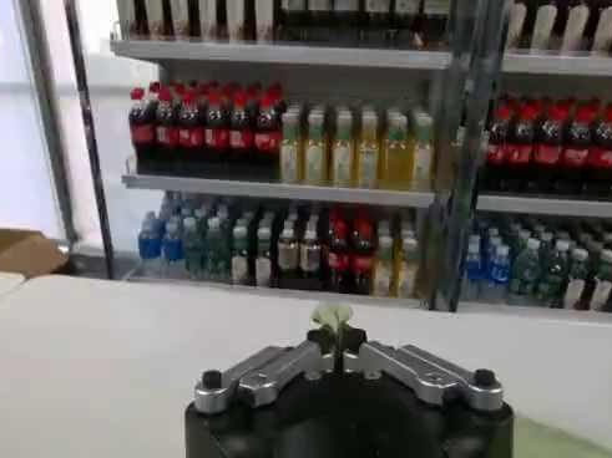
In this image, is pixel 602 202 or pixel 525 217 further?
pixel 525 217

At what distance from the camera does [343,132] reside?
111.6 cm

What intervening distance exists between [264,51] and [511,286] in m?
0.960

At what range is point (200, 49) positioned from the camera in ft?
3.493

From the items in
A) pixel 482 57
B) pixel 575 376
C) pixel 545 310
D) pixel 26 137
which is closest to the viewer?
pixel 575 376

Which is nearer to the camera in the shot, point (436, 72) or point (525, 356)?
point (525, 356)

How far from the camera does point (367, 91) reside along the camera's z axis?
4.403 ft

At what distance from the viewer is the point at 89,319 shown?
0.435 metres

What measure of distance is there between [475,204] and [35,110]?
71.54 inches

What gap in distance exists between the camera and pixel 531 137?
108.0 cm

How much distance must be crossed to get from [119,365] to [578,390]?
0.417 m

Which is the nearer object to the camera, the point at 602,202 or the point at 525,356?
the point at 525,356

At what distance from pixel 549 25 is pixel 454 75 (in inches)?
10.06

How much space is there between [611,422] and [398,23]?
3.253 feet

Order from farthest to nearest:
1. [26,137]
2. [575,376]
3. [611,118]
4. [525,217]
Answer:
[26,137] > [525,217] > [611,118] > [575,376]

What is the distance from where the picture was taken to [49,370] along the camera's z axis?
36.4cm

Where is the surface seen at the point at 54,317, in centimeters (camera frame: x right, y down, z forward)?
(-26.7, 9.5, 43.5)

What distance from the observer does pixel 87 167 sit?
1.872 metres

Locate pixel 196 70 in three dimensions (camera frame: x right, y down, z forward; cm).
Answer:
(-36.5, -52.9, 137.7)

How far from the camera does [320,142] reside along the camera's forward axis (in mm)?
1128

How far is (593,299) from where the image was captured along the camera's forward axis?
1.177 m

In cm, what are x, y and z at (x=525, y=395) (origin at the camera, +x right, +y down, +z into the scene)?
(19.2, 14.6, 35.4)

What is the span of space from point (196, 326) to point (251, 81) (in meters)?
1.098
